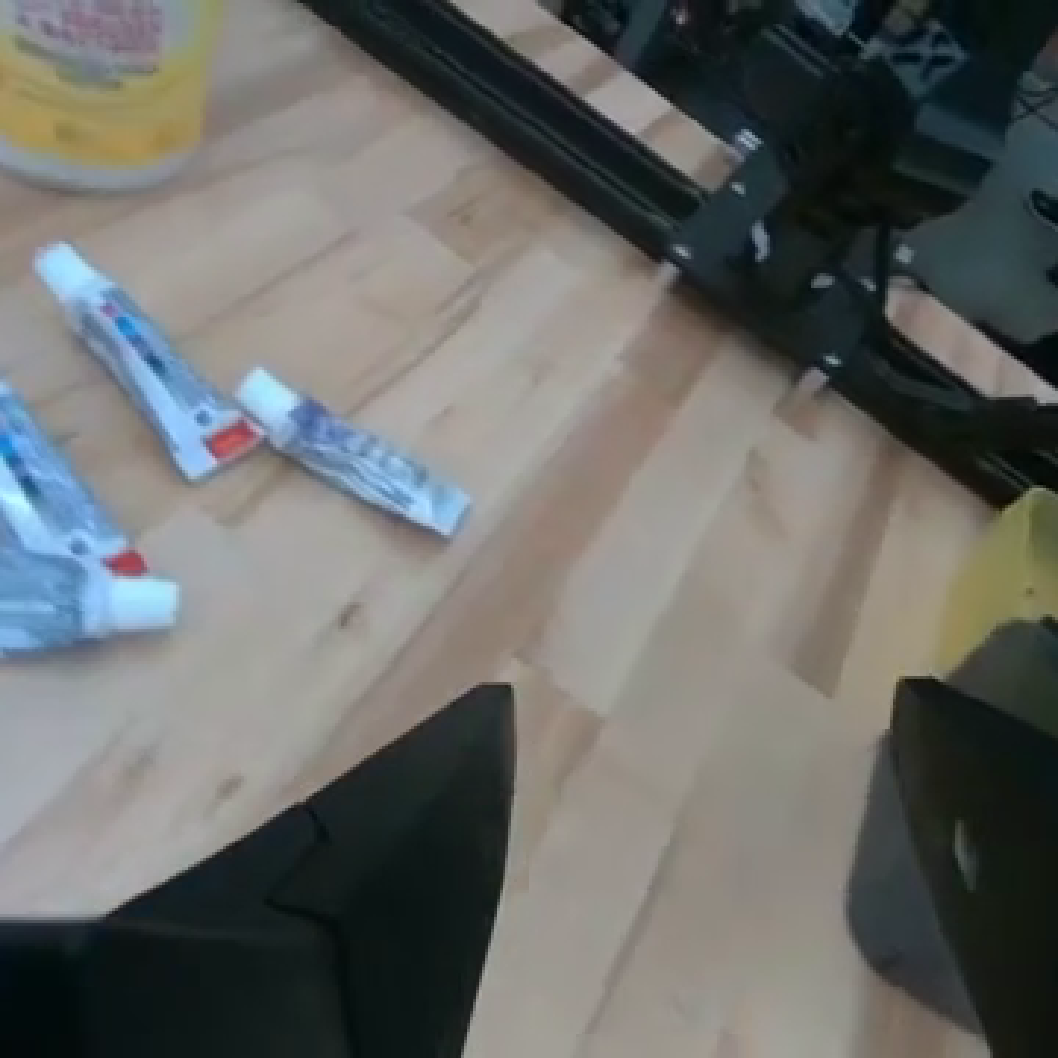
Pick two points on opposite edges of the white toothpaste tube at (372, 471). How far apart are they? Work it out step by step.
True size ≈ 9.8 cm
Edge pixels: (239, 393), (459, 522)
Size in the image = √((459 - 239)² + (522 - 393)²) = 255 px
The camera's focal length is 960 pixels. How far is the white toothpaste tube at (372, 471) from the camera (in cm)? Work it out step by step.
Depth = focal length × true size / size in the image = 960 × 9.8 / 255 = 36.9 cm
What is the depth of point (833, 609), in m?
0.473
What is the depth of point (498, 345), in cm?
47.2
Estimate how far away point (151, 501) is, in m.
0.342
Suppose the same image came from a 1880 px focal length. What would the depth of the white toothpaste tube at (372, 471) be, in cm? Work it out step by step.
Depth = focal length × true size / size in the image = 1880 × 9.8 / 255 = 72.3 cm
